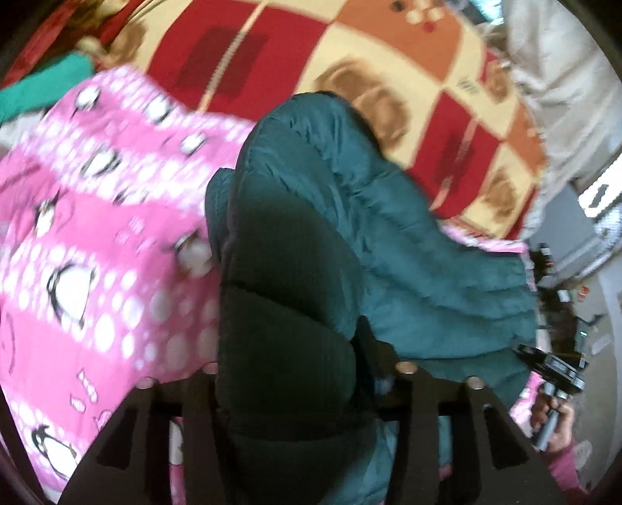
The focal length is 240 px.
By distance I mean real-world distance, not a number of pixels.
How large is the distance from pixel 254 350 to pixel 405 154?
0.482 metres

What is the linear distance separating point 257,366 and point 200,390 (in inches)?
0.88

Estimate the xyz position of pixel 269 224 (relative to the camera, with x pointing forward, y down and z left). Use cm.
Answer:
(10.4, -1.6, 1.9)

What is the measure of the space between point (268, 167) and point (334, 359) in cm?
10.5

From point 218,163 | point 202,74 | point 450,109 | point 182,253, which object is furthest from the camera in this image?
point 450,109

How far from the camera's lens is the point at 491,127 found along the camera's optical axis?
0.413 metres

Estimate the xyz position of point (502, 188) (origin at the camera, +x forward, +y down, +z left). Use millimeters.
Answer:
(537, -220, -585)

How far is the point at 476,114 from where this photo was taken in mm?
394

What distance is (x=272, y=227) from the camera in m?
0.103

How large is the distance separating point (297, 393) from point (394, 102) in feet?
1.597

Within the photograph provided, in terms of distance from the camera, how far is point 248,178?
0.119 m

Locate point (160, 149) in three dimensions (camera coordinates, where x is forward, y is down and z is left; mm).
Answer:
(227, -135, 183)

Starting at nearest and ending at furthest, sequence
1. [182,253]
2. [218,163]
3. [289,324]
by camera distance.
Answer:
[289,324], [182,253], [218,163]

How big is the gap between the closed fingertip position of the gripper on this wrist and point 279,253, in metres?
0.052

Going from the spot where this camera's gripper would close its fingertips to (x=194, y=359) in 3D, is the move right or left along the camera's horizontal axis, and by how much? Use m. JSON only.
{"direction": "left", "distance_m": 0.078}

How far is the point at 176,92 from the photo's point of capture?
275 mm

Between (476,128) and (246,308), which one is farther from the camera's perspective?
(476,128)

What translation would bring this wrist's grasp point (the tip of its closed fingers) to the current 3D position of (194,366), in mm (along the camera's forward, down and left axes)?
(4, 35, 77)

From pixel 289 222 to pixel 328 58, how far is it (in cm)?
39.4

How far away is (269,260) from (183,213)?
0.158 m

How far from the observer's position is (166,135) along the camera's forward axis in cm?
24.4

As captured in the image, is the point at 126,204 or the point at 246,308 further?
the point at 126,204

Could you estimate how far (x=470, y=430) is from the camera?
0.045 metres

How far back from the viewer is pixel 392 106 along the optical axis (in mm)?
371

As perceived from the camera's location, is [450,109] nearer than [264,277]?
No

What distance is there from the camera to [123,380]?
0.372 feet

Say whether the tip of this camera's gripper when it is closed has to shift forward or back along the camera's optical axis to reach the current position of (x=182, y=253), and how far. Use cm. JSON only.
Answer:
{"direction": "forward", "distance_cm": 4.8}
